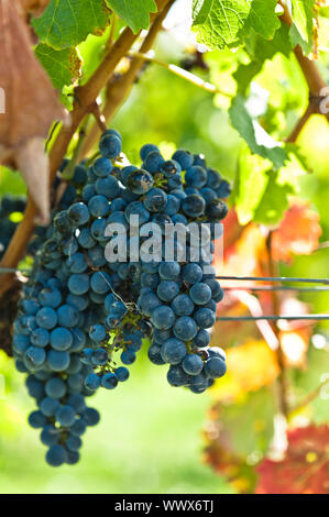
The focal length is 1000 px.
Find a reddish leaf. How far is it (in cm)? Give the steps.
Pixel: (240, 438)
Endpoints: (228, 480), (253, 393)
Apparent size = sqrt((253 - 228)^2 + (480 - 393)^2) = 91 px
Actual size: about 7.7 cm
Distance from the camera = focal length * actual size / apparent size = 1000 * 7.7 / 91 = 84.6 cm
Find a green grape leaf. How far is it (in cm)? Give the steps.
Pixel: (250, 184)
Endpoints: (243, 224), (253, 154)
Apparent size = sqrt((253 - 243)^2 + (224 - 154)^2) = 71 px
Actual size: about 4.8 cm
Distance from the camera = focal length * actual size / apparent size = 1000 * 4.8 / 71 = 67.6 cm
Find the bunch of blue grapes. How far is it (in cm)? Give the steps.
Pixel: (119, 295)
Endpoints: (50, 463), (182, 150)
Apparent size = sqrt((182 - 50)^2 + (463 - 150)^2) = 340 px
Actual size: about 19.3 cm
Distance from the camera = focal length * actual size / apparent size = 1000 * 19.3 / 340 = 56.8 cm
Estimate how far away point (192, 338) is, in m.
0.53
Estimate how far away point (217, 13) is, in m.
0.55
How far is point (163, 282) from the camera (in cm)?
53.8
